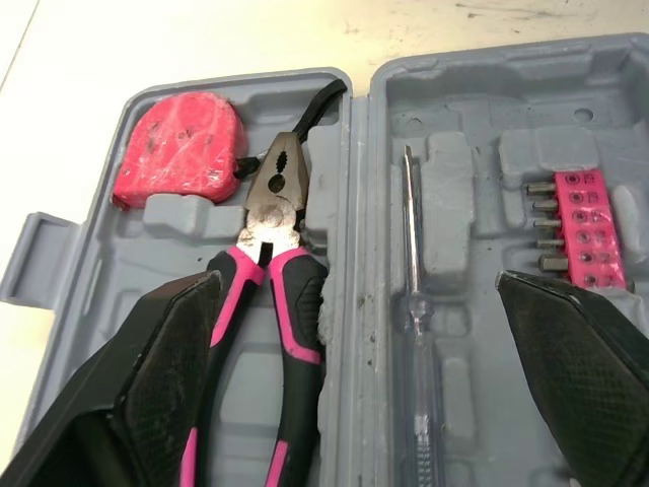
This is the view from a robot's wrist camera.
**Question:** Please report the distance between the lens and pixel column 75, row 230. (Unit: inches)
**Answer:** 6.9 inches

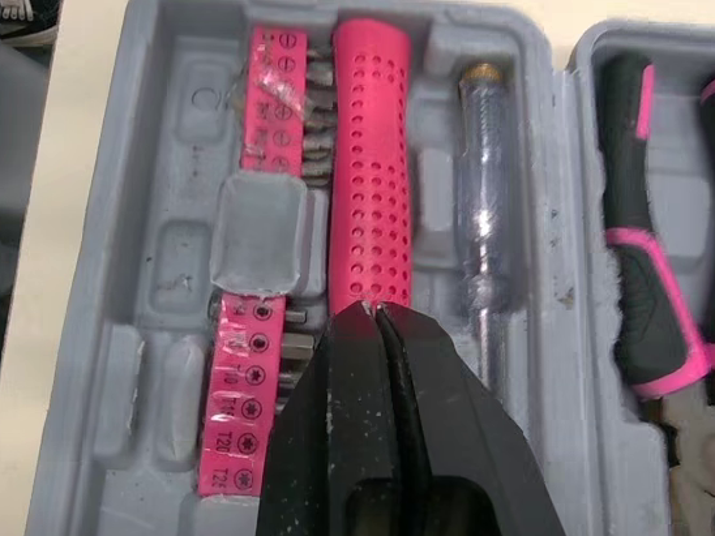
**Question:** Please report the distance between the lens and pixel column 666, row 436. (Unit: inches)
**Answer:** 5.1 inches

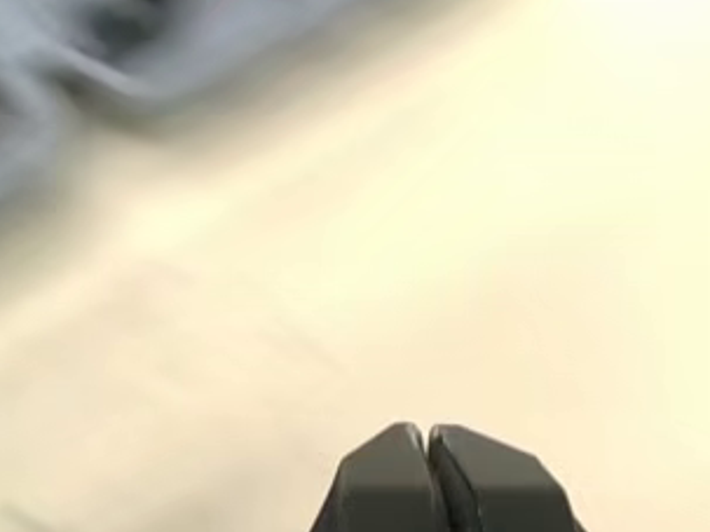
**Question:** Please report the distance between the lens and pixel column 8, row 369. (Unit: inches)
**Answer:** 7.3 inches

